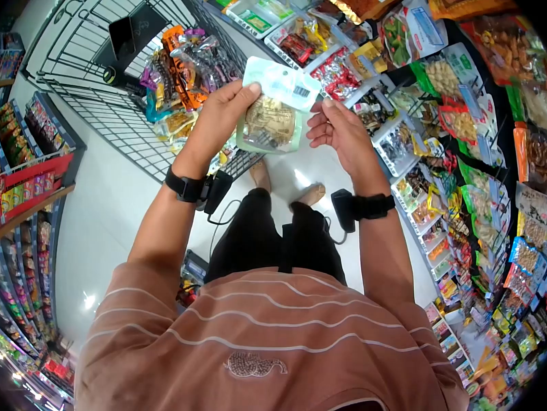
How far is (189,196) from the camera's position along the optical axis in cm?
29.4

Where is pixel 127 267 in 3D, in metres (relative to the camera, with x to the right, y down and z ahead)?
(-0.181, 0.078, 0.209)

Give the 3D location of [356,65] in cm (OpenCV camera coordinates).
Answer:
(31.6, -51.8, 61.3)

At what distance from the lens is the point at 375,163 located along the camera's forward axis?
0.291 metres

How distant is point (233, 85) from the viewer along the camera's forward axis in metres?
0.262

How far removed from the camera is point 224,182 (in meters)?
0.320

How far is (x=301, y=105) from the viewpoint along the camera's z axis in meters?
0.277

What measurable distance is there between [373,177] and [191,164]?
26.5 centimetres

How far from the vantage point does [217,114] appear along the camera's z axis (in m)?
0.257

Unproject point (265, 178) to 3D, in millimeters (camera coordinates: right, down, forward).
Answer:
(-42, -148, 1154)

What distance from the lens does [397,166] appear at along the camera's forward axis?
3.362 feet

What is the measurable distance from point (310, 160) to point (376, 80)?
0.609 meters

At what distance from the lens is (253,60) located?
0.800ft

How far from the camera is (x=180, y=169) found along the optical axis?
269mm
